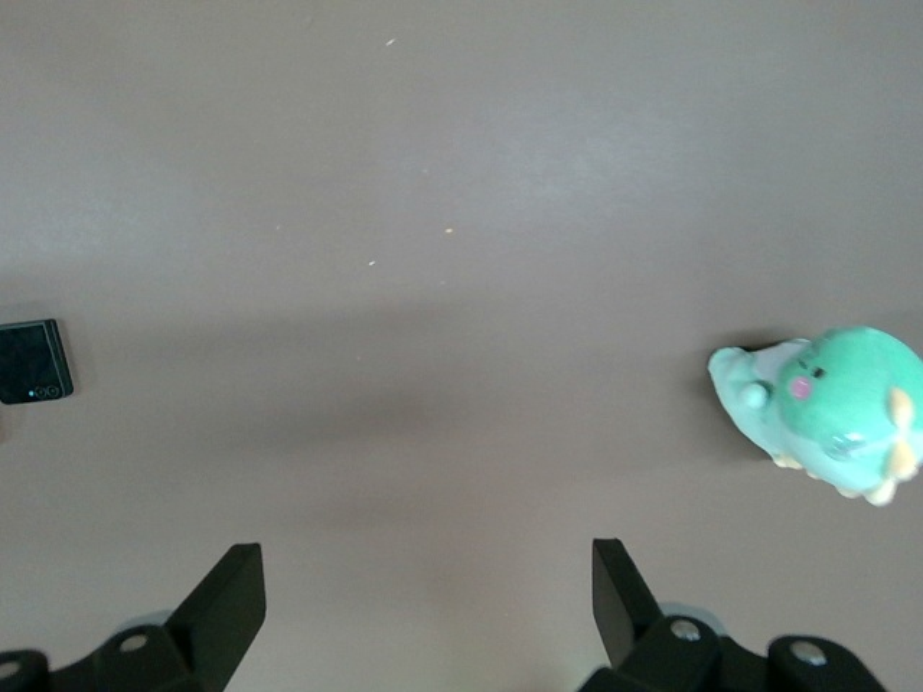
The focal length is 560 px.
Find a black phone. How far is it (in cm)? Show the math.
Position in the image: (33, 364)
Opposite edges: (30, 321), (37, 402)
Apparent span = sqrt((37 - 30)^2 + (402 - 321)^2) = 81 px
Physical span: about 8.5 cm
Distance from the camera = focal length * physical span / apparent span = 560 * 8.5 / 81 = 58.8 cm
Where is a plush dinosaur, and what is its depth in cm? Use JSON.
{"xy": [831, 402], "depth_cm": 40.1}
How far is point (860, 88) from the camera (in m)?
0.50
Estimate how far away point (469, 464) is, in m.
0.59
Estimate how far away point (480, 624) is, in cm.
63.0
